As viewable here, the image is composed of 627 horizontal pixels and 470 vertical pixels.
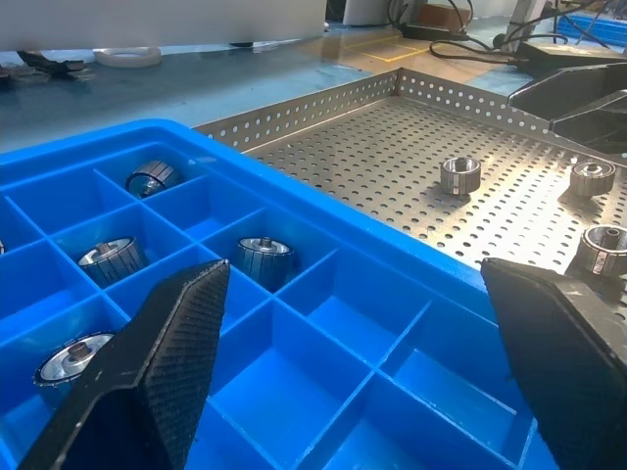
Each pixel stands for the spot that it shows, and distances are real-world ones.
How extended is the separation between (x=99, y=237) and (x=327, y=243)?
0.133 meters

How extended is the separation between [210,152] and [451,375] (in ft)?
0.654

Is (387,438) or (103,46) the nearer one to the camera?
(387,438)

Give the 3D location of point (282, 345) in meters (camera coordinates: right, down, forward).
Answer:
(-0.015, 0.054, 0.194)

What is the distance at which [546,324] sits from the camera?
7.5cm

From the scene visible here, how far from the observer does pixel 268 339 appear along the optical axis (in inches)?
7.68

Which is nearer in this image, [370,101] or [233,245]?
[233,245]

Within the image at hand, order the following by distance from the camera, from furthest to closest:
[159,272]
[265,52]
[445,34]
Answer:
[445,34] → [265,52] → [159,272]

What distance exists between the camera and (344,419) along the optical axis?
0.510 ft

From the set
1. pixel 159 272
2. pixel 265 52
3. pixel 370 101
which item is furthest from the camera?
pixel 265 52

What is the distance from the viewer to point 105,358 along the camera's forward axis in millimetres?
62

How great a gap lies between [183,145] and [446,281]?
201 mm

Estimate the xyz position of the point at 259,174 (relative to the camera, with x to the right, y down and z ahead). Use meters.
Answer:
(-0.033, -0.039, 0.236)

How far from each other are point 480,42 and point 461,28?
3.16 inches

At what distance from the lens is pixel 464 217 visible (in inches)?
13.00

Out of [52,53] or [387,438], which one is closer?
[387,438]

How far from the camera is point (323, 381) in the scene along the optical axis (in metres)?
0.183

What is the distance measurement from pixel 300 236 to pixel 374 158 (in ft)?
0.724

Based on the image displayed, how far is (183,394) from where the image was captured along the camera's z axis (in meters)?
0.071

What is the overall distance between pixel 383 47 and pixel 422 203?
0.649m

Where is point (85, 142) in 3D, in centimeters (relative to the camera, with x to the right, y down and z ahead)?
(-14.7, -6.2, 24.6)

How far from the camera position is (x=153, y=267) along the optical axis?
19.5cm

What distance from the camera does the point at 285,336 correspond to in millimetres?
189
